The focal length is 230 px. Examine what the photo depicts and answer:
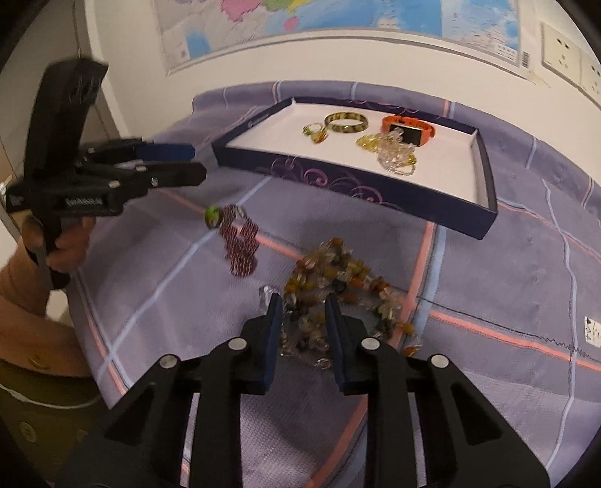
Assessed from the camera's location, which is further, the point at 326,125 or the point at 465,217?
the point at 326,125

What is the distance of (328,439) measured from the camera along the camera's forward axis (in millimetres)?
84

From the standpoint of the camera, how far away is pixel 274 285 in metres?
0.149

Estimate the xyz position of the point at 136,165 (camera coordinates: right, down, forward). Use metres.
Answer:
(-0.110, -0.051, 0.118)

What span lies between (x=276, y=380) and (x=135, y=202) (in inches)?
11.09

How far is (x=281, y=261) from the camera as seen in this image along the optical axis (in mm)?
162

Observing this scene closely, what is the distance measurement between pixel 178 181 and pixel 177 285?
7.8cm

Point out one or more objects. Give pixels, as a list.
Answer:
- amber bead necklace [338,285]

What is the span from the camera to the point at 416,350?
107mm

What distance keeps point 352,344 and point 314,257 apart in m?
0.080

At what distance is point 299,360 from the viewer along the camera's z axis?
11.6 cm

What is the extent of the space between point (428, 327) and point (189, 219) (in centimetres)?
21.9

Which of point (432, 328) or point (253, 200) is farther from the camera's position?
point (253, 200)

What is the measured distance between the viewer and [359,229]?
0.172 m

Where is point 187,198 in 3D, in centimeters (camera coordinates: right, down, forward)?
(-12.8, -4.9, 23.1)

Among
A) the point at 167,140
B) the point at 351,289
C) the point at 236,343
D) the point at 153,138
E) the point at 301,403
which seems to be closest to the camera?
the point at 236,343

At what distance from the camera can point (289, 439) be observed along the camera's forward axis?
86mm

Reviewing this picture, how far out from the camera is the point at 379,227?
17.2 cm
